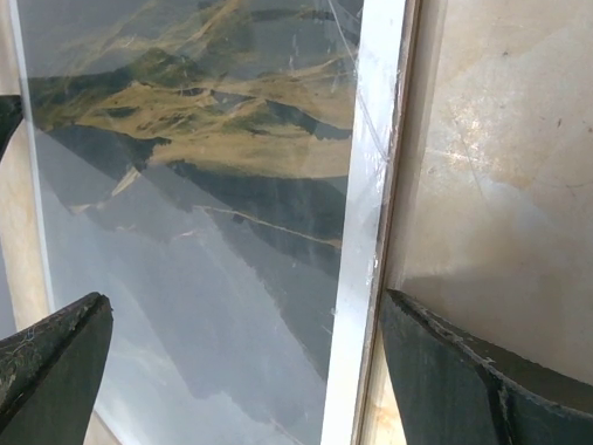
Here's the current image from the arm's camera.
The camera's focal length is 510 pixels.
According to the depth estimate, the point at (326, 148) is 15 cm from the camera.
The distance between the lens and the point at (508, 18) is 11 cm.
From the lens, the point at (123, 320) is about 29 cm away.
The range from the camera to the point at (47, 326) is 11 cm.
